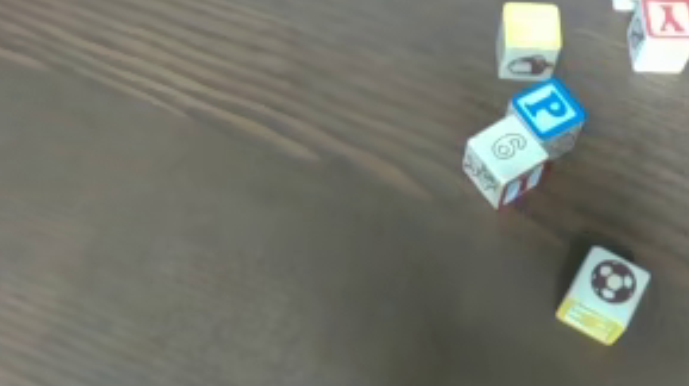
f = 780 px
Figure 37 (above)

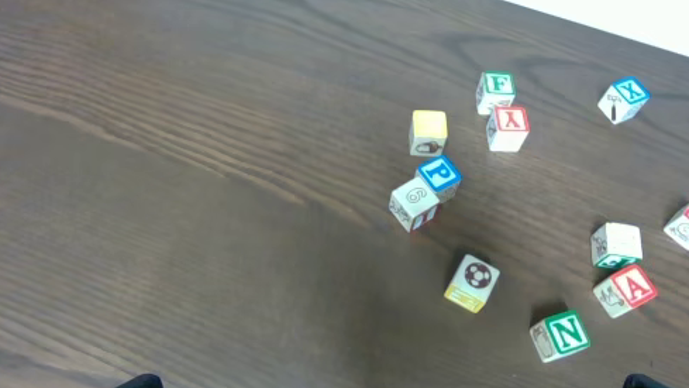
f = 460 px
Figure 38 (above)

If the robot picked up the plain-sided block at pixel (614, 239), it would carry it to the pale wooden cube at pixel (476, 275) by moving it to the left in the frame.
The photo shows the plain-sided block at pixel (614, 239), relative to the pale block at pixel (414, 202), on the right.
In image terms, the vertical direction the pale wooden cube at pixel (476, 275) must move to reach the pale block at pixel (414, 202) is up.
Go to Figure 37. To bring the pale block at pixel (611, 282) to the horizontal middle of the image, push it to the left.
